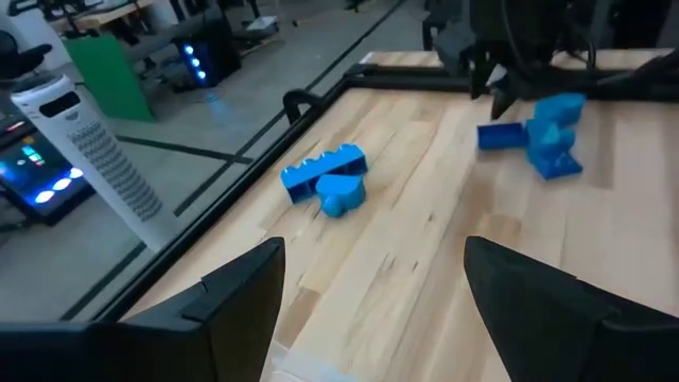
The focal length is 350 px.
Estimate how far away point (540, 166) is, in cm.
45.0
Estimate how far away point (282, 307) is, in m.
0.386
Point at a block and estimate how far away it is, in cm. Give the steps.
Pixel: (343, 162)
Endpoints: (285, 187), (362, 153)
Span in the image = sqrt((362 - 285)^2 + (187 - 153)^2) = 84 px
Physical span ≈ 12.4 cm
Distance from the camera = focal length * physical span / span in the image = 350 * 12.4 / 84 = 51.7 cm
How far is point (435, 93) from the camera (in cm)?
67.0
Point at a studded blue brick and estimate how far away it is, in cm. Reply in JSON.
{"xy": [501, 136], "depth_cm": 49.9}
